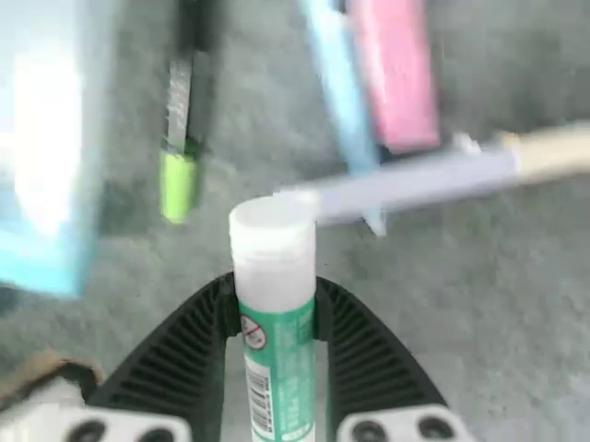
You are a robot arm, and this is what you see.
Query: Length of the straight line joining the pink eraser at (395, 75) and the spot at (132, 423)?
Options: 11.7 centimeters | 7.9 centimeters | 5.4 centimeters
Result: 11.7 centimeters
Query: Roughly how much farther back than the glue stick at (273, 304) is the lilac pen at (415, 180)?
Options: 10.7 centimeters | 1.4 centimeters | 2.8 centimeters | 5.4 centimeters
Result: 2.8 centimeters
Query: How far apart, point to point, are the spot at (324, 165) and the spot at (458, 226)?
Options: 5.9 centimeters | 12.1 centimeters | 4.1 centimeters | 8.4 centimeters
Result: 5.9 centimeters
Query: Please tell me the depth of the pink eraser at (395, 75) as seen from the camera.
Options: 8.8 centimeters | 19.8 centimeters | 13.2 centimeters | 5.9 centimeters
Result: 13.2 centimeters
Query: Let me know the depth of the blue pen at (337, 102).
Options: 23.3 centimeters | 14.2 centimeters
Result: 14.2 centimeters
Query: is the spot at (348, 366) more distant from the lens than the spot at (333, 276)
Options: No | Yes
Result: No
